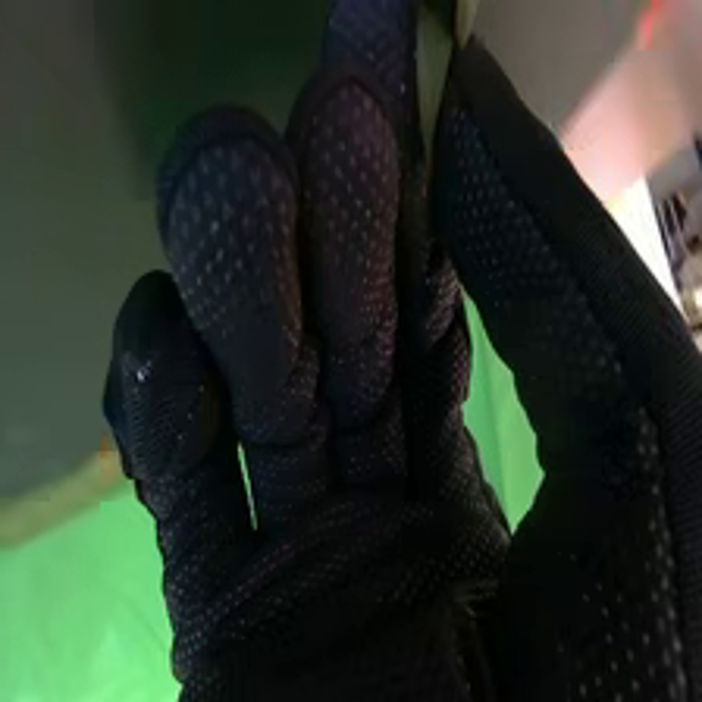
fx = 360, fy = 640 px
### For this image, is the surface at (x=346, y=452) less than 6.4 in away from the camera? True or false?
true

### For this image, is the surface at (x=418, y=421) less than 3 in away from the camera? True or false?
false

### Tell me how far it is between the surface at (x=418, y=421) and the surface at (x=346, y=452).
roughly 0.9 in

